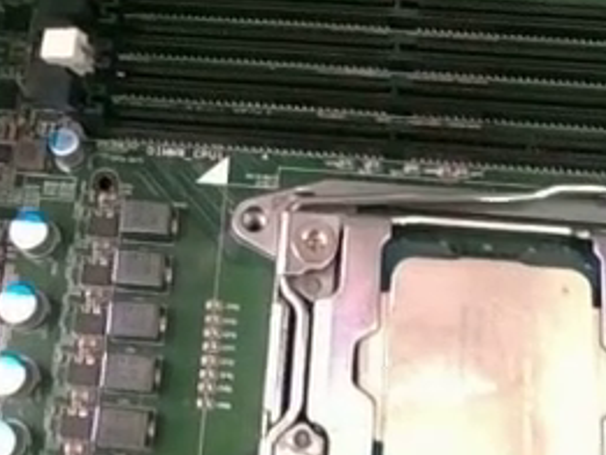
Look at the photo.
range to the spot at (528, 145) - 19.5 centimetres
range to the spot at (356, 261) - 18.3 centimetres
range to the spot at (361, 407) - 17.5 centimetres
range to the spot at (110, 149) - 19.4 centimetres
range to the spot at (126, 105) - 19.3 centimetres
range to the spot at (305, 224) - 18.5 centimetres
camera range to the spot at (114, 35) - 19.1 centimetres
